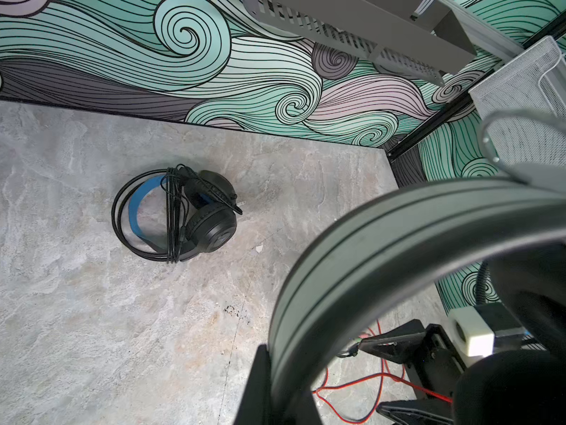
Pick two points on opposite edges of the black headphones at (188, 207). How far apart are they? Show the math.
True size: about 23.1 cm
Edges: (115, 232), (235, 193)
Size in the image = sqrt((235 - 115)^2 + (232 - 193)^2) = 126 px
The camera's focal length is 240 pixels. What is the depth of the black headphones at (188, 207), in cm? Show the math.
Distance = focal length * true size / size in the image = 240 * 23.1 / 126 = 44.0 cm
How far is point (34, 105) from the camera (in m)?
0.47
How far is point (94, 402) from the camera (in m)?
0.35
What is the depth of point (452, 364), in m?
0.26
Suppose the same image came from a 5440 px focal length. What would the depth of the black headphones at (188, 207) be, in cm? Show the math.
Distance = focal length * true size / size in the image = 5440 * 23.1 / 126 = 997.3 cm
